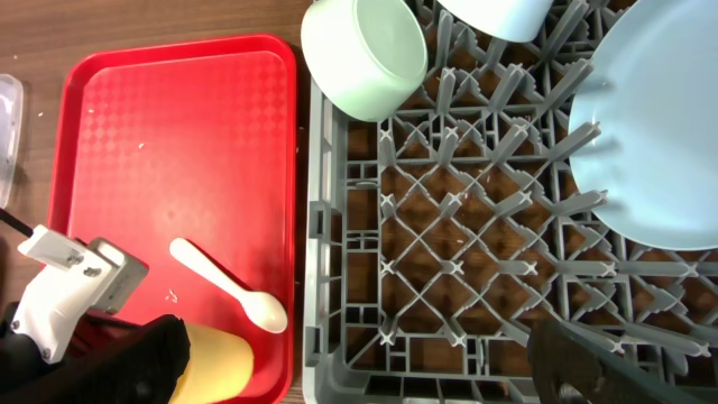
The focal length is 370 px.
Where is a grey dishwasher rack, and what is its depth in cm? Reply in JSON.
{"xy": [450, 258], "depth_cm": 35.7}
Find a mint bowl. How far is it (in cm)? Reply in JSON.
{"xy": [365, 56], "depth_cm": 27.6}
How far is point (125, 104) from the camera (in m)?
0.444
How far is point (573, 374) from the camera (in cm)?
7.6
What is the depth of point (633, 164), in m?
0.290
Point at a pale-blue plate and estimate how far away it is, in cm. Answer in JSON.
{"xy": [662, 134], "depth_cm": 27.6}
